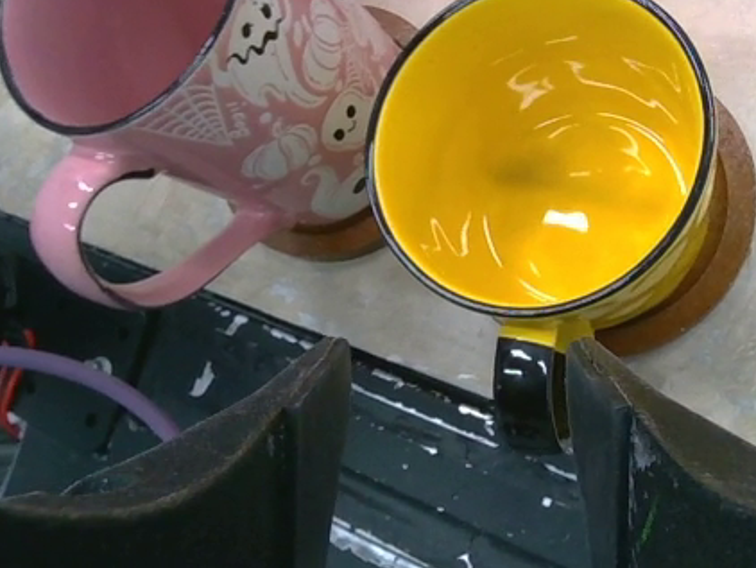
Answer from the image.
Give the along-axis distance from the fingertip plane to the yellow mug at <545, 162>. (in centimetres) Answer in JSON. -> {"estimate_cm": 9.7}
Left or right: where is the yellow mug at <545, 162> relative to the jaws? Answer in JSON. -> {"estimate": "right"}
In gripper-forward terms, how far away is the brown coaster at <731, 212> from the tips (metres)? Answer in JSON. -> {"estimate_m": 0.084}
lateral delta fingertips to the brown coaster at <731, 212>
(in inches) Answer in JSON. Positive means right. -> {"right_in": 3.6}
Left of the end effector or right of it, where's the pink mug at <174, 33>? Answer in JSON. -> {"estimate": "left"}
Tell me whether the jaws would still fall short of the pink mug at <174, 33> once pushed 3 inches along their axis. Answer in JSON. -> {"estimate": true}
